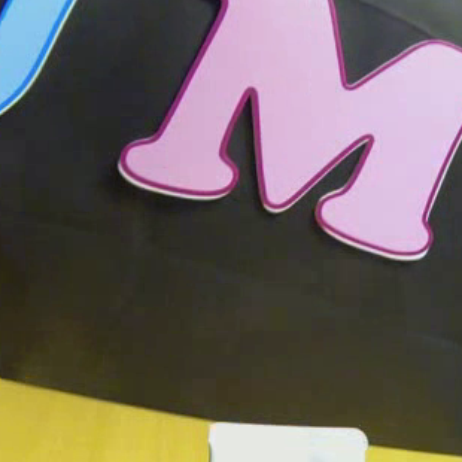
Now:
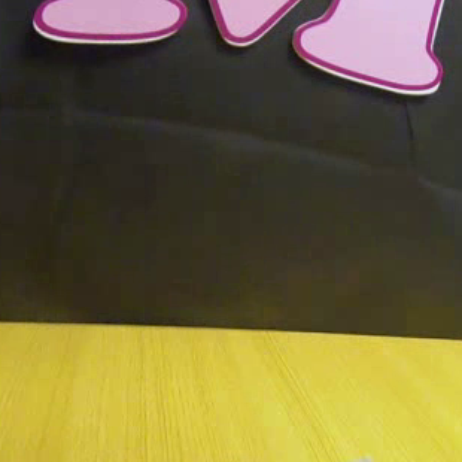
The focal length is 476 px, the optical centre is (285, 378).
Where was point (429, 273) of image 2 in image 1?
[399, 397]
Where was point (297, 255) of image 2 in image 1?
[294, 375]
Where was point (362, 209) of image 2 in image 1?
[351, 345]
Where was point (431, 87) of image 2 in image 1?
[420, 252]
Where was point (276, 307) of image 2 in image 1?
[271, 412]
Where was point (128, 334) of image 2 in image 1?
[151, 418]
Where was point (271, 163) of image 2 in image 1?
[286, 305]
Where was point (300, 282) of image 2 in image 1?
[293, 396]
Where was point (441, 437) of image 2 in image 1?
out of view
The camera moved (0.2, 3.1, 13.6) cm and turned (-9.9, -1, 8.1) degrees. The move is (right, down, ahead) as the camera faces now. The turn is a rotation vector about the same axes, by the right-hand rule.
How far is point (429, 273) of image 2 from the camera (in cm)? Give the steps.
Match in image 1: (399, 397)
Lens distortion: too large to triangulate
Depth ~ 53.2 cm
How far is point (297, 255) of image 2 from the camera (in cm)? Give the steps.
Match in image 1: (294, 375)
Lens distortion: too large to triangulate
Depth ~ 48.0 cm
